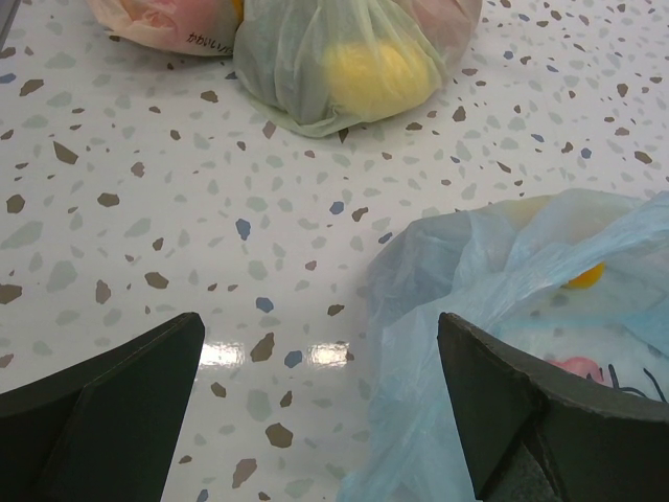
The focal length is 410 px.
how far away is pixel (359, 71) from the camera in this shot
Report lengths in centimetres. Roughly 34.1 cm.
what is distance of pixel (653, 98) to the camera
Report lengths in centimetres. It's roughly 49.9 cm from the lens.
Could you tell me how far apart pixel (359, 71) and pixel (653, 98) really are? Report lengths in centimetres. Around 40.7 cm.
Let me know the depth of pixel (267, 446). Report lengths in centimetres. About 29.9 cm from the camera.
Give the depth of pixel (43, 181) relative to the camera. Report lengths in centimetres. 36.0 cm or so.
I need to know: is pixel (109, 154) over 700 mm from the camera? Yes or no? no
